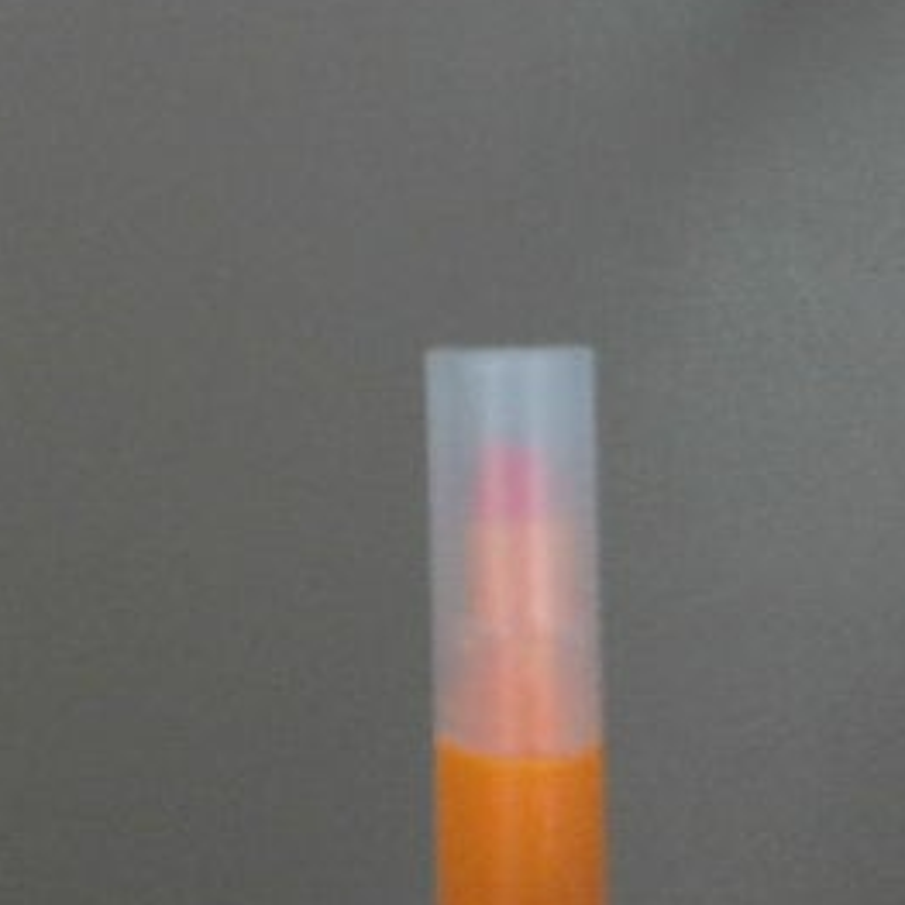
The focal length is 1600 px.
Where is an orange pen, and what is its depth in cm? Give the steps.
Position in the image: (521, 758)
Edge pixels: (439, 701), (598, 698)
Span in pixels = √((598 − 439)² + (701 − 698)²) = 159 px
Actual span ≈ 1.4 cm
Distance = focal length × actual span / span in pixels = 1600 × 1.4 / 159 = 14.1 cm
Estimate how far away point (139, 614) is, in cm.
33.8
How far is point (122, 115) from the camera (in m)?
0.38
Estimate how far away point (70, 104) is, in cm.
38.0
